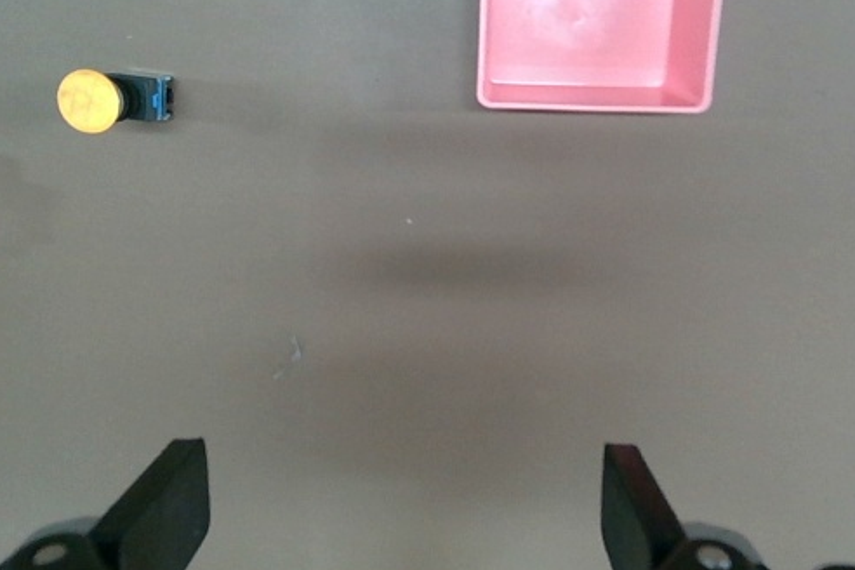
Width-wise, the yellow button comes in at 4.0 centimeters.
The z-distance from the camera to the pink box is 46.9 centimeters.
